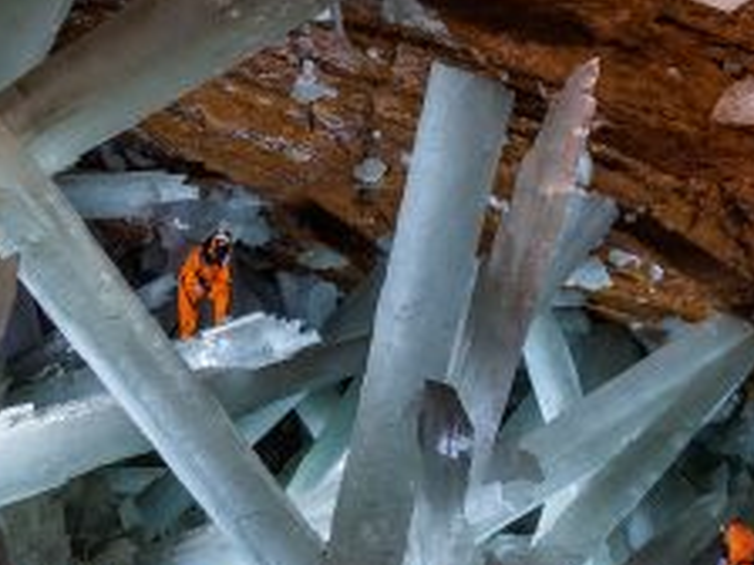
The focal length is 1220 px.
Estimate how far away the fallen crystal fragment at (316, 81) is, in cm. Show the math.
Edge pixels: (290, 90), (336, 90)
True size ≈ 17.7 cm
Apparent size = 336 − 290 = 46 px
Distance = focal length × true size ÷ apparent size = 1220 × 17.7 ÷ 46 = 469.4 cm
